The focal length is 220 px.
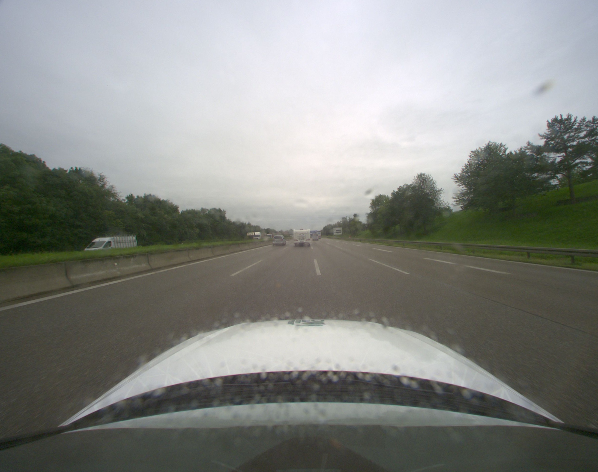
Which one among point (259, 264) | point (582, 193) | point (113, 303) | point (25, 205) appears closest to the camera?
point (113, 303)

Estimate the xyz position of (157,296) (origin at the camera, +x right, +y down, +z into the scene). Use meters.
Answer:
(-3.78, 1.58, 5.80)

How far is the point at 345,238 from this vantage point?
247 ft

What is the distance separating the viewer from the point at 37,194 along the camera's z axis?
1317 inches

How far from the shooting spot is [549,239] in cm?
2035

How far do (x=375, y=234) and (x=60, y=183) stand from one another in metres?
77.6

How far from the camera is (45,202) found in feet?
102

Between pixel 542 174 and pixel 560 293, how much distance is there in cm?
3218

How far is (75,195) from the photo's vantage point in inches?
1427

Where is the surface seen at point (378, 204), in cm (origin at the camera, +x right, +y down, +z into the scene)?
(2337, -927, 6976)

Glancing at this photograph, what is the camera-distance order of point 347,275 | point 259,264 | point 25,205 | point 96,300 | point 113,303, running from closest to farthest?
1. point 113,303
2. point 96,300
3. point 347,275
4. point 259,264
5. point 25,205

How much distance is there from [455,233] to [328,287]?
3764cm

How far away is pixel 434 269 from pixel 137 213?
58969 mm

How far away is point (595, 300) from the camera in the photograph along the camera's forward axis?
4.97 metres

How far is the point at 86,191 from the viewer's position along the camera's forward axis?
37846mm

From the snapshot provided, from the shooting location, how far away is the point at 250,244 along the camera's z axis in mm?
28693

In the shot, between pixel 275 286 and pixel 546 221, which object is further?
pixel 546 221

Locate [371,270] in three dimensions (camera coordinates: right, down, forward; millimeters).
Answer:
(2898, 1517, 9478)

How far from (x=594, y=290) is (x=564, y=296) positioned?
1.45 m

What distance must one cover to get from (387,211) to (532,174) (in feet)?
111

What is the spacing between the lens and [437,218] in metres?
53.5

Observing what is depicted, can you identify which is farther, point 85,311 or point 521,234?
point 521,234

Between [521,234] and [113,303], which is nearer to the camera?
[113,303]
